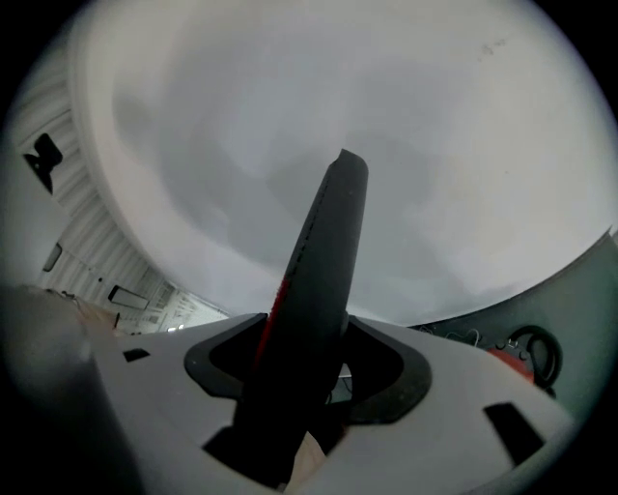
the camera and point <193, 186> less than 46 cm apart? Reply YES or NO.
YES
how far away is point <193, 186> from point <220, 135>
A rough figure will do.
17 cm
Estimate depth: point <407, 141>. A rough figure will do.
16 cm
Tell me the distance from the viewpoint to point <355, 283>. A rough figure will do.
49 cm
